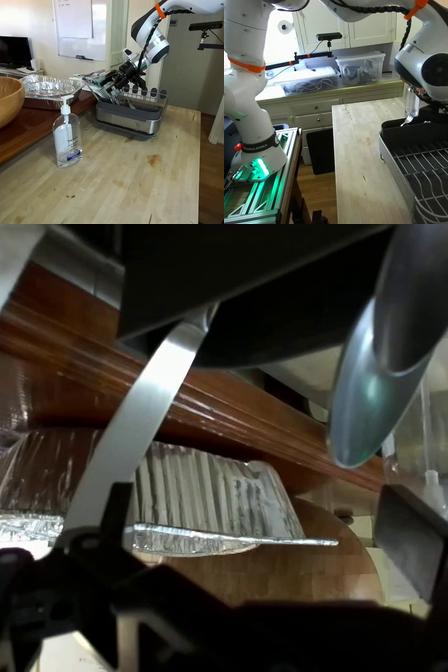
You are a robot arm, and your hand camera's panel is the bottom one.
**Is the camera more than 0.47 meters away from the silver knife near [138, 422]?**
No

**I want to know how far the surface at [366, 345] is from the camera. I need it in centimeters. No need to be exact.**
13 centimeters.

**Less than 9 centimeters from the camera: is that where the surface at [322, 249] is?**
No

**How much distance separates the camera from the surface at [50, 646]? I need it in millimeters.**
Depth: 2375 millimeters.

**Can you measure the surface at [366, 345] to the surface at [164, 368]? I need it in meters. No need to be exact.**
About 0.08 meters apart.

